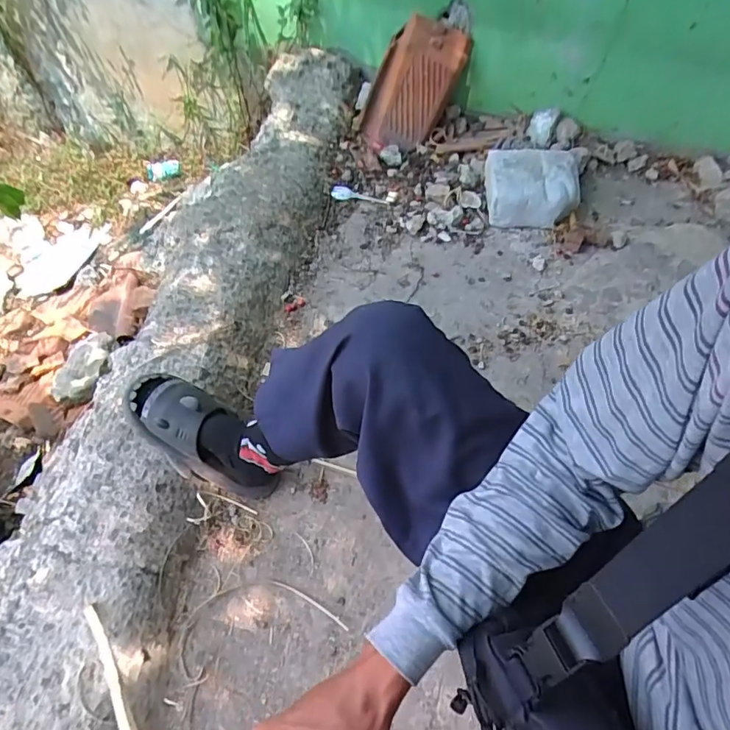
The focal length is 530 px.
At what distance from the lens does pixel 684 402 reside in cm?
31.9

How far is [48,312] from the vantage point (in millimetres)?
1736

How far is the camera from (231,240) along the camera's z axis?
4.039 feet

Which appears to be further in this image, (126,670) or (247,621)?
(247,621)

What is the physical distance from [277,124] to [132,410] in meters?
1.044

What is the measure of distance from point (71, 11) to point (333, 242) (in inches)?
62.92

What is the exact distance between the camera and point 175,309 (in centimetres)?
110.0

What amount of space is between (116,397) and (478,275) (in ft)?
2.778

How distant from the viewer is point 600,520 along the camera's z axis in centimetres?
46.1

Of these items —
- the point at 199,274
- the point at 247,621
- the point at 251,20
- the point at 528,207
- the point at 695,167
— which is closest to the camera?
the point at 247,621

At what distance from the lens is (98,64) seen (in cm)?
212.2

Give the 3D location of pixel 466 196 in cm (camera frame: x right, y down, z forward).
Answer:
(27.3, -45.0, 141.1)

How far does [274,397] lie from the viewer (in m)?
0.631

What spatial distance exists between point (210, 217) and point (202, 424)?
627 mm

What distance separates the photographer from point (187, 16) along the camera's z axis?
1766 millimetres

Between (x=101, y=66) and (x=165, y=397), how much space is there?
1.911 metres

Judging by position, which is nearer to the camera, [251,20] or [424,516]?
[424,516]

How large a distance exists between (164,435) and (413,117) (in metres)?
1.218

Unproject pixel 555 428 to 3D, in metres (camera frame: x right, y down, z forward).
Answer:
(0.165, 0.055, 0.454)

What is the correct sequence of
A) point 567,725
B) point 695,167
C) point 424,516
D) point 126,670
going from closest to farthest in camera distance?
point 567,725 < point 424,516 < point 126,670 < point 695,167

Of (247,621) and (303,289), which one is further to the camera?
(303,289)

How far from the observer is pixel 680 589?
0.887 feet

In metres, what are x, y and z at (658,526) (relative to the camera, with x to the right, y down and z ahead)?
(0.156, 0.086, 0.280)
